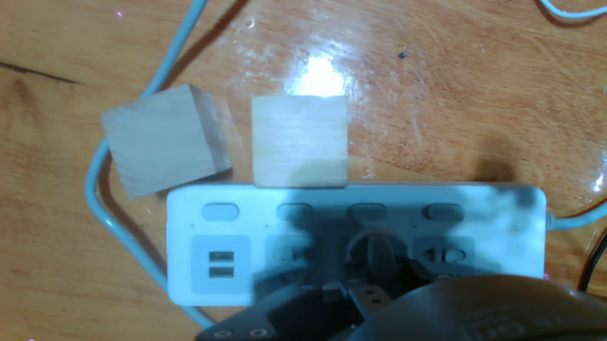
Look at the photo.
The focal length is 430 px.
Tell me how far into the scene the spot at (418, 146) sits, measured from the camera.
Estimated at 10.7 in.
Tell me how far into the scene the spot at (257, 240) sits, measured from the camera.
Estimated at 9.5 in.
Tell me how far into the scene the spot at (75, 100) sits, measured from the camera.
Estimated at 10.6 in.
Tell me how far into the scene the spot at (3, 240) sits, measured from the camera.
Estimated at 10.9 in.
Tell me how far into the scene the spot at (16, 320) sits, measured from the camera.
Estimated at 11.0 in.
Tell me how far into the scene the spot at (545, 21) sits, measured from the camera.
Estimated at 10.5 in.
